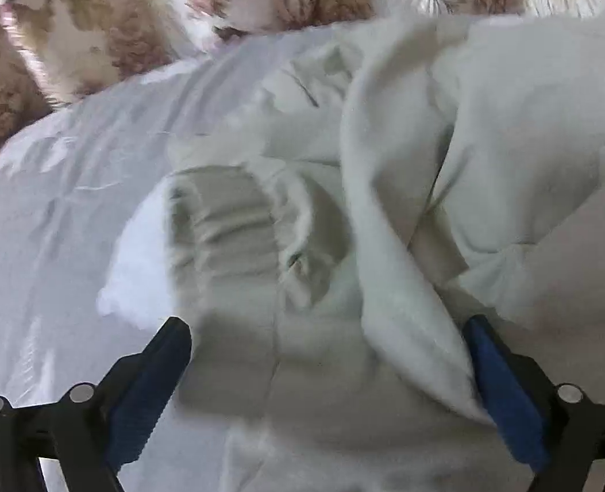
the spot at (114, 66) depth value: 35.1 centimeters
camera-to-spot at (288, 352) distance: 11.2 centimeters
farthest of the spot at (176, 462) and the spot at (221, 15): the spot at (221, 15)
